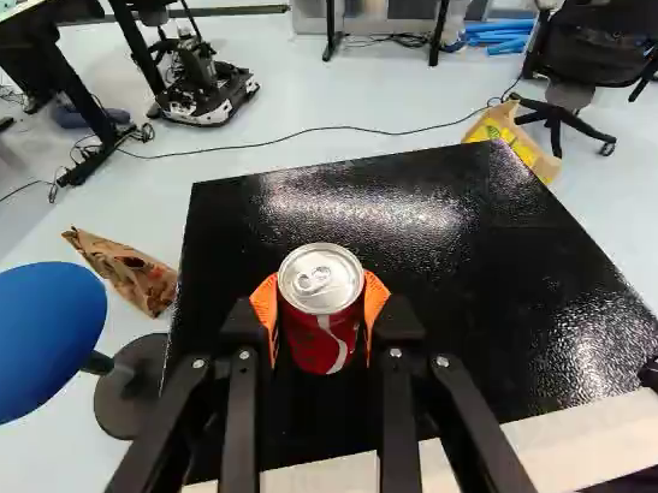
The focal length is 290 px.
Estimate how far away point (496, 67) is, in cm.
222.7
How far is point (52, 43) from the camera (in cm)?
130.3
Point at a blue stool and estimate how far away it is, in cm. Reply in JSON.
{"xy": [22, 332], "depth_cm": 49.4}
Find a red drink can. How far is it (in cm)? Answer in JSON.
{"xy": [321, 278], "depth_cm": 19.0}
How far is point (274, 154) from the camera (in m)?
1.73
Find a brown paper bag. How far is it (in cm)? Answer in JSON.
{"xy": [142, 278], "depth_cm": 97.4}
